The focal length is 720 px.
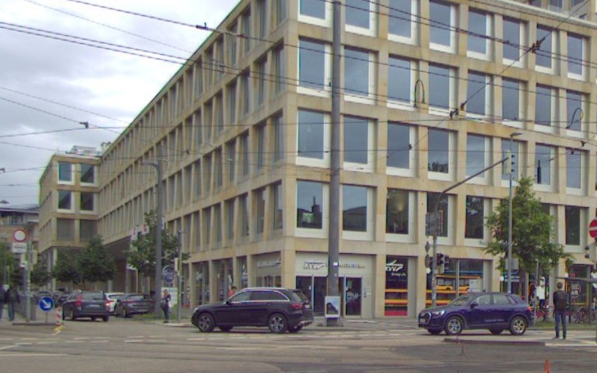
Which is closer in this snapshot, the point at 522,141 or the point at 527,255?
the point at 527,255

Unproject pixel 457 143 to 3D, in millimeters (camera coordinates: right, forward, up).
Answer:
(9683, 43638, 2517)

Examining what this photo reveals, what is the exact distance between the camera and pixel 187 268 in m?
56.1

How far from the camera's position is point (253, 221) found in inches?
1726

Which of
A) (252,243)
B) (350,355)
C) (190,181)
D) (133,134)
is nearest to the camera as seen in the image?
(350,355)

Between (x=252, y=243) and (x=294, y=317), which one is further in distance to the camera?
(x=252, y=243)

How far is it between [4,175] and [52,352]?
1946 centimetres

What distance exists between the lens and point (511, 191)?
3701 cm

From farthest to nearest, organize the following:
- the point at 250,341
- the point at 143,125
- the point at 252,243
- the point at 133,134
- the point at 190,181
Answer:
the point at 133,134 > the point at 143,125 > the point at 190,181 > the point at 252,243 > the point at 250,341

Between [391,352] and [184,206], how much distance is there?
4302 cm

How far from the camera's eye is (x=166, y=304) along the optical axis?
3625 centimetres

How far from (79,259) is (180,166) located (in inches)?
429

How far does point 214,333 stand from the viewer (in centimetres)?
2259

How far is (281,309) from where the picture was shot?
25991 millimetres

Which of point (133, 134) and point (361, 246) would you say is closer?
point (361, 246)

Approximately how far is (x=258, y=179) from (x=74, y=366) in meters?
29.8

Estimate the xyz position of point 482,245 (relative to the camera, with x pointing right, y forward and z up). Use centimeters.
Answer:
(1133, 4354, -344)

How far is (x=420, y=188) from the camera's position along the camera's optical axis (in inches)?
1665

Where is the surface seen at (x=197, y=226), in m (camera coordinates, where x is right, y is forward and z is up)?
(-7.30, 54.09, -2.86)

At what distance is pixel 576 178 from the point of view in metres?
47.7

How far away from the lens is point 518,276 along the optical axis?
121 ft

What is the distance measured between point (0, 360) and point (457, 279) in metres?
33.1

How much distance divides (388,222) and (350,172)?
9504 millimetres
